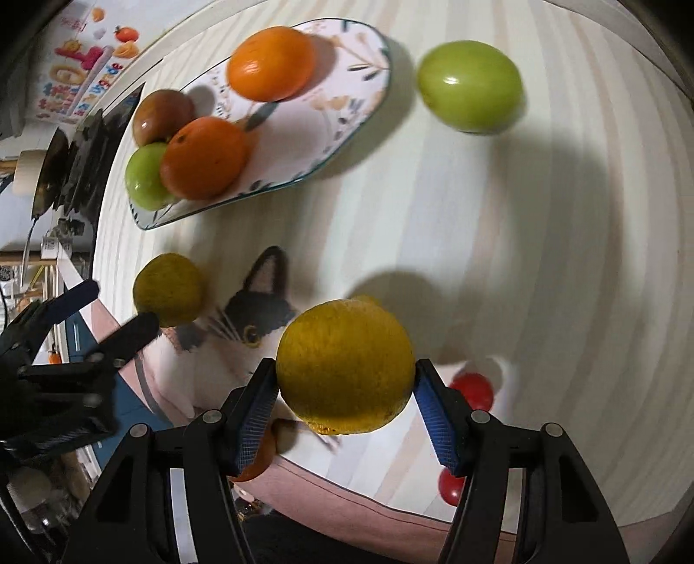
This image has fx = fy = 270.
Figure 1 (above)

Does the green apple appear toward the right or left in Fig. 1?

left

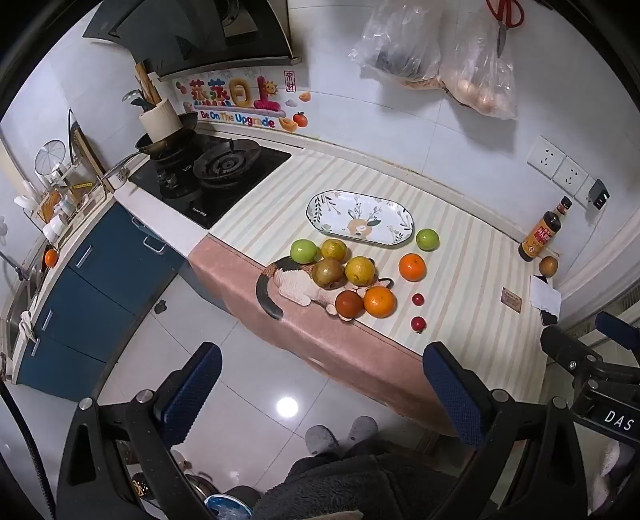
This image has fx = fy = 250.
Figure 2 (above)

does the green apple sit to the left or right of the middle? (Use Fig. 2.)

right

